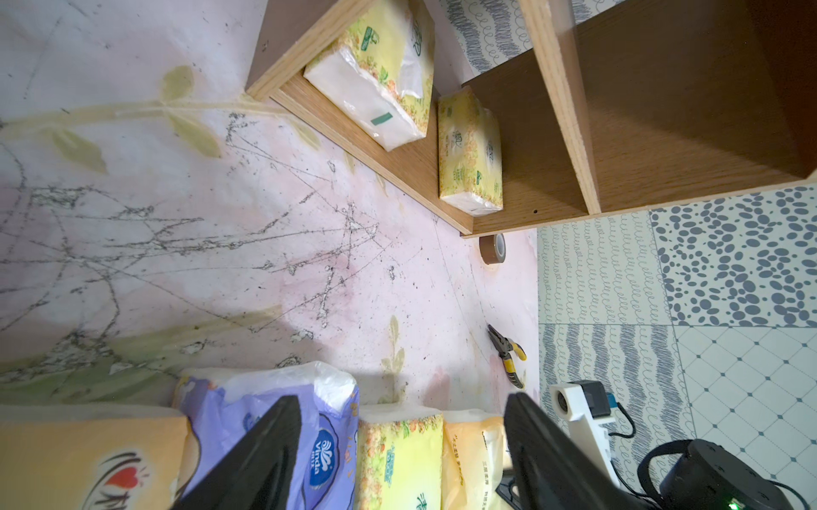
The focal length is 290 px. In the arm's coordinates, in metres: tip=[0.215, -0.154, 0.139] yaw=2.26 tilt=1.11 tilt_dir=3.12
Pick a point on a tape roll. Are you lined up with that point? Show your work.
Tape roll: at (489, 245)
Where the gripper would land if lowered straight down: (277, 386)
Offset right in the picture: about 0.361 m
Offset up in the picture: about 0.156 m
Picture right, in the arm's axes = (cos(yaw), sin(yaw)) = (cos(2.26), sin(2.26)) = (-0.636, 0.772)
Picture up, in the arm's axes = (-sin(yaw), cos(yaw)) = (-0.772, -0.636)
Move = offset right * picture right + offset up * picture up = 0.361 * (-0.636, 0.772) + 0.156 * (-0.772, -0.636) = (-0.350, 0.179) m
Target = tip + move = (0.215, -0.154) + (-0.350, 0.179) = (-0.135, 0.025) m
Distance to move = sqrt((-0.350)^2 + 0.179^2) = 0.393 m
Lined up (within 0.02 m)? 0.393 >= 0.02, so no
